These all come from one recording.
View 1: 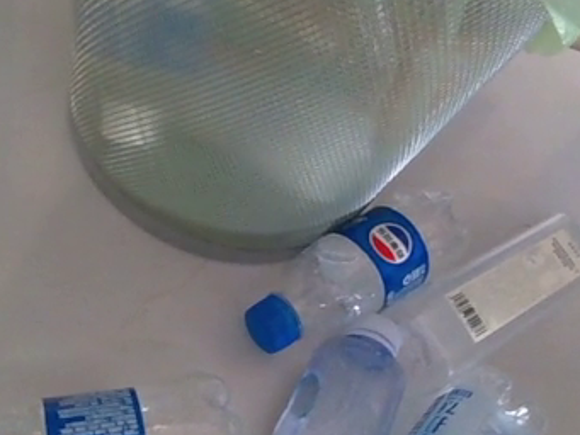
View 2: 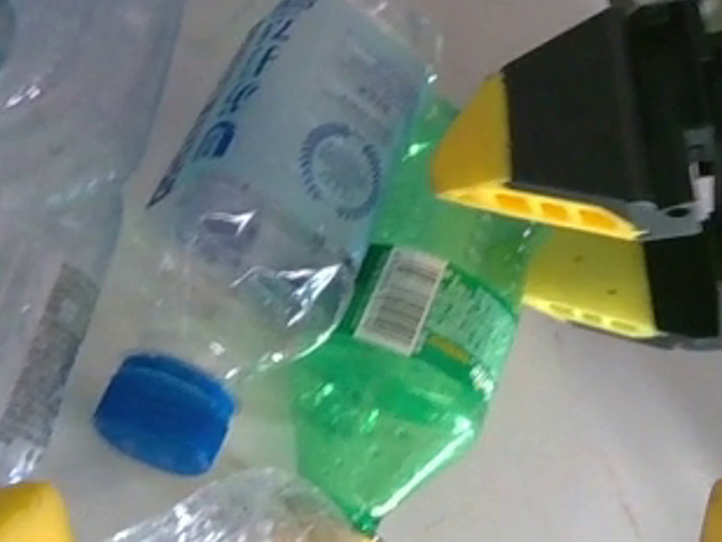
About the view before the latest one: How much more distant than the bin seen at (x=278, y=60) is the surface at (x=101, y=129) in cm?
10.0 cm

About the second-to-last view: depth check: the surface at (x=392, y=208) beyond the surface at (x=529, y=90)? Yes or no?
No

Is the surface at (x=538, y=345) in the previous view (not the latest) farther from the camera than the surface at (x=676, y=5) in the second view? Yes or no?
Yes

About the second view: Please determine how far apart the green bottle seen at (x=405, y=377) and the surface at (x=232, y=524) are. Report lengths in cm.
6.0 cm

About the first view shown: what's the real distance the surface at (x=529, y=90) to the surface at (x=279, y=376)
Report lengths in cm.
38.9 cm

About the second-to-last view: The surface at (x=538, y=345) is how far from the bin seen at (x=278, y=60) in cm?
31.1 cm

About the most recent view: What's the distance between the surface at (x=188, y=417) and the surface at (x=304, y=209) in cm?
6.1 cm

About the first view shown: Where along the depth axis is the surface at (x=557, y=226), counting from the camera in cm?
45.7 cm

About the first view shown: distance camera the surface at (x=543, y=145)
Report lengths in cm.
58.8 cm

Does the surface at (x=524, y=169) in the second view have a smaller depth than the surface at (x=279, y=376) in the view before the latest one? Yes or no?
Yes

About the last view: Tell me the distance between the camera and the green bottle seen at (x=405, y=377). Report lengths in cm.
25.9 cm

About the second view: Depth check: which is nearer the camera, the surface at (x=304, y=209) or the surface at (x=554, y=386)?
The surface at (x=304, y=209)

